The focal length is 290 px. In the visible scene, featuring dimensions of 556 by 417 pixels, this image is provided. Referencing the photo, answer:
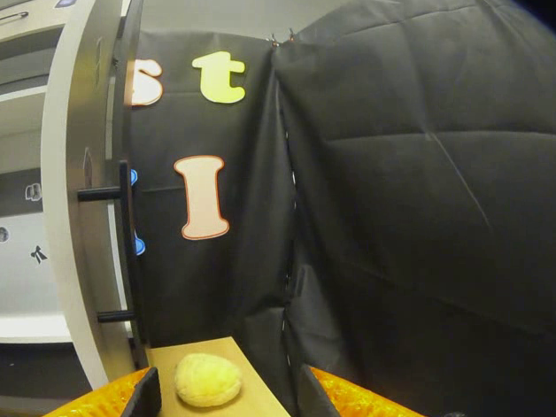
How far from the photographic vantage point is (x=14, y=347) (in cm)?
34.6

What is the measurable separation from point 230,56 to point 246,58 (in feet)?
0.222

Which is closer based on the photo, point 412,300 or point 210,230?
point 412,300

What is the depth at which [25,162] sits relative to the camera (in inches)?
15.90

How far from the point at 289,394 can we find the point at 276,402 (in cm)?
46.0

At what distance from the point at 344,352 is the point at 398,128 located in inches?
29.60

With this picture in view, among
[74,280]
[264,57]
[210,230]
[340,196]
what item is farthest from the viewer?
[264,57]

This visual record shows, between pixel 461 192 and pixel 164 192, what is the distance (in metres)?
0.801

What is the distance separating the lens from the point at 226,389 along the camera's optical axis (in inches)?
20.81

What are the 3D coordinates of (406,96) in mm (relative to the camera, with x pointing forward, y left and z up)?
(566, -306, 302)

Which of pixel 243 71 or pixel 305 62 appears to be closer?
pixel 305 62

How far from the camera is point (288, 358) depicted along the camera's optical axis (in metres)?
0.947

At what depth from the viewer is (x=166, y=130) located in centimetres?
84.9

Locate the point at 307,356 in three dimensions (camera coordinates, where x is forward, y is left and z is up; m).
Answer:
(0.854, -0.123, -0.569)

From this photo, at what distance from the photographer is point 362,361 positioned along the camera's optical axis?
0.697 m

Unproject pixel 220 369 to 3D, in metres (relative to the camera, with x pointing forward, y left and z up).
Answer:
(0.555, 0.123, -0.427)

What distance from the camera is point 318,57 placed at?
80.9 centimetres

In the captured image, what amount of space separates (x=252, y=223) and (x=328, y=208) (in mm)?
293

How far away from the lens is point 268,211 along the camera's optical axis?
39.75 inches

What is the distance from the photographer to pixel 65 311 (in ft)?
0.390

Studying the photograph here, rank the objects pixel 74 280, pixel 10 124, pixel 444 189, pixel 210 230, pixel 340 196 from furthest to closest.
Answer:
pixel 210 230, pixel 340 196, pixel 444 189, pixel 10 124, pixel 74 280

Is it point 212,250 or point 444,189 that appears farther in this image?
point 212,250

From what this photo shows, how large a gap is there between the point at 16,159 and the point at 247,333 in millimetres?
985
